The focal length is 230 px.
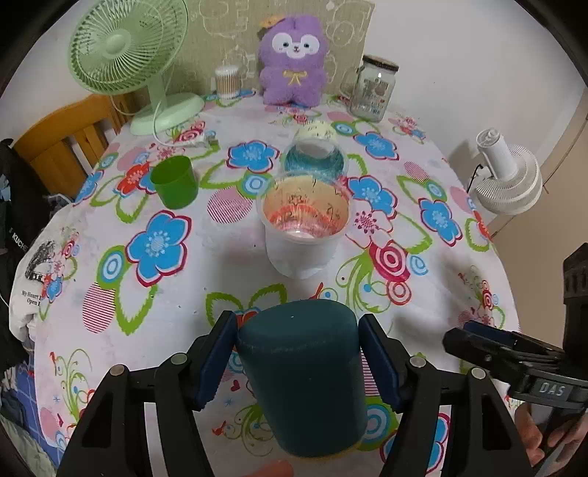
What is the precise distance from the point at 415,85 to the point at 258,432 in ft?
2.48

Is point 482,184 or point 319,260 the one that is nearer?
point 319,260

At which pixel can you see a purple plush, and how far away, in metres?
[291,62], 0.310 metres

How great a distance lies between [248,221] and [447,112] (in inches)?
27.58

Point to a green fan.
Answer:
(128, 62)

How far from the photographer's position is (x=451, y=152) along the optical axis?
61.3 cm

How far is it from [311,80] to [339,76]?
136mm

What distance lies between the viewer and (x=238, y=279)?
210 millimetres

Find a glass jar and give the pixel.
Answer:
(373, 87)

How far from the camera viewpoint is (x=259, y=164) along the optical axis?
0.29m

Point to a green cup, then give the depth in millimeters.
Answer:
(174, 181), 208 millimeters

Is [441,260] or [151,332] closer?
[151,332]

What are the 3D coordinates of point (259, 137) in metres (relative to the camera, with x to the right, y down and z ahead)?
(-0.058, -0.190, 0.324)

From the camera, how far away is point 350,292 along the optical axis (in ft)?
0.70

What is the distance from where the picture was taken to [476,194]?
1.845 feet

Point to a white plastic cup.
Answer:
[303, 235]

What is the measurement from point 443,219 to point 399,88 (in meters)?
0.43

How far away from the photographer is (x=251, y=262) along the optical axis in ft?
0.72

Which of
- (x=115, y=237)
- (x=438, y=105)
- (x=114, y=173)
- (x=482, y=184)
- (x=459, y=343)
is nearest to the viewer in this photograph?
(x=459, y=343)

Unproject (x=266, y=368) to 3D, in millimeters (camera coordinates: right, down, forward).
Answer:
(-13, 51, 93)

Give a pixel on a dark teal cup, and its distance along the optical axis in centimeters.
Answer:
(304,374), 9.0 centimeters

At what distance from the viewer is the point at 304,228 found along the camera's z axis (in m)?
0.23

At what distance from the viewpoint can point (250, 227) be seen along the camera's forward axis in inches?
9.43
